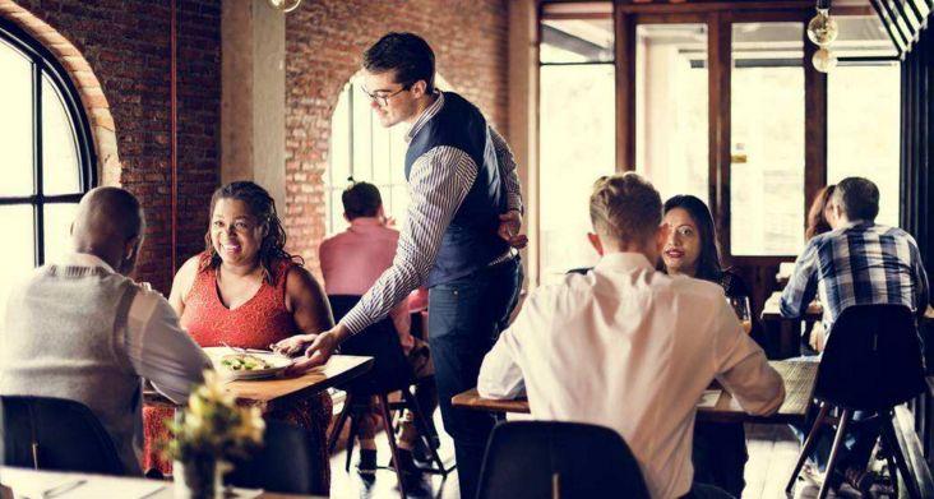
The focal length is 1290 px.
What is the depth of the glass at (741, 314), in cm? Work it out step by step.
Edges: (727, 296), (749, 333)
Actual span ≈ 13.3 cm
Span in the image = √((749 - 727)² + (333 - 296)²) = 43 px
Depth = focal length · actual span / span in the image = 1290 · 13.3 / 43 = 399.0 cm
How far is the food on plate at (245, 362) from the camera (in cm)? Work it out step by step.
Edges: (219, 363), (268, 363)
Actual span ≈ 15.1 cm
Span in the image = 268 - 219 = 49 px
Depth = focal length · actual span / span in the image = 1290 · 15.1 / 49 = 397.5 cm
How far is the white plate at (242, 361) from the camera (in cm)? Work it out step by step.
Edges: (205, 353), (293, 361)
Actual span ≈ 27.6 cm
Span in the image = √((293 - 205)² + (361 - 353)²) = 88 px
Depth = focal length · actual span / span in the image = 1290 · 27.6 / 88 = 404.6 cm
